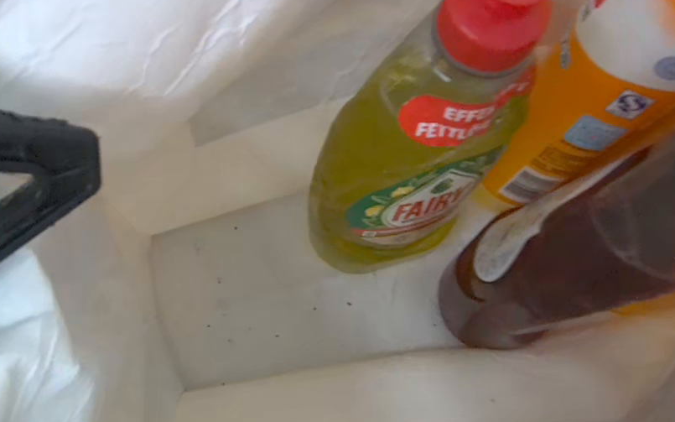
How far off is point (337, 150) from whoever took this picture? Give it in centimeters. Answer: 23.5
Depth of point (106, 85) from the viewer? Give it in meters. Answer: 0.135
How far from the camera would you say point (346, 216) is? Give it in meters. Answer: 0.266
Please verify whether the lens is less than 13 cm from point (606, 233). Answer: no
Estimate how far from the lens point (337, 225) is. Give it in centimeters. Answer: 28.0
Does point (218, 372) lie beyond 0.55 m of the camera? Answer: no
